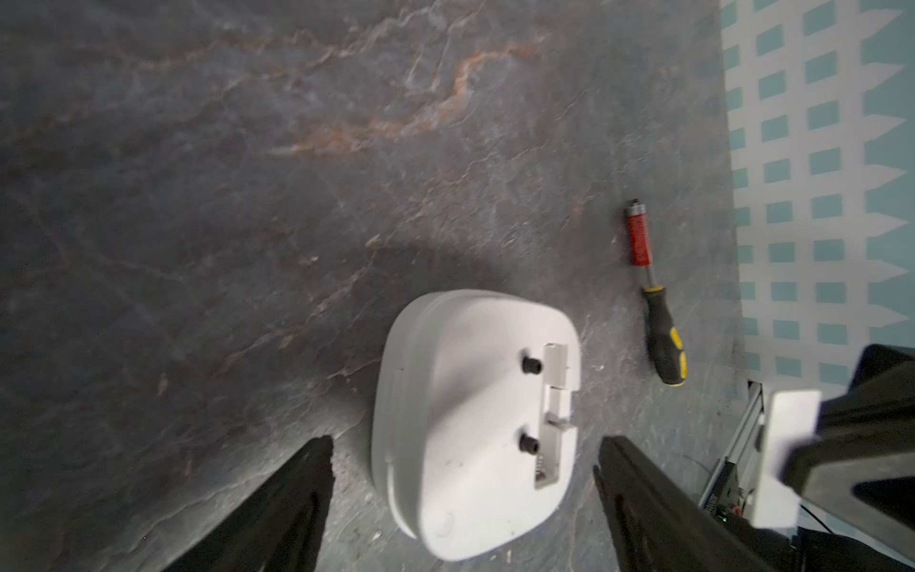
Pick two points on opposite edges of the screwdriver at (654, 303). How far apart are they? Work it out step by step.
Physical size: about 15.6 cm
Edges: (629, 202), (675, 386)
Size in the image = sqrt((675 - 629)^2 + (386 - 202)^2) = 190 px
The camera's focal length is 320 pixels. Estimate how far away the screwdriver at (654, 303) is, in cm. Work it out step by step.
Distance from the camera = focal length * physical size / size in the image = 320 * 15.6 / 190 = 26.3 cm
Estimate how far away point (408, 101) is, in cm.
14.5
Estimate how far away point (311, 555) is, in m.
0.09
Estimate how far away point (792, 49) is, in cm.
45.5
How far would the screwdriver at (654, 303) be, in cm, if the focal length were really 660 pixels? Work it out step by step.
Distance from the camera = focal length * physical size / size in the image = 660 * 15.6 / 190 = 54.2 cm
